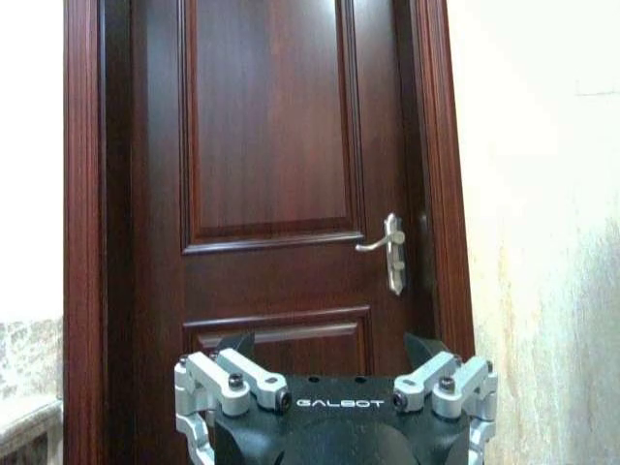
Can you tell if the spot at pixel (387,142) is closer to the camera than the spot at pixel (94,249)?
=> No
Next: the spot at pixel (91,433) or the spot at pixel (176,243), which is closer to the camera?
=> The spot at pixel (91,433)
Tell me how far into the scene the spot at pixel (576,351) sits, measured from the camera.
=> Approx. 66.0 cm
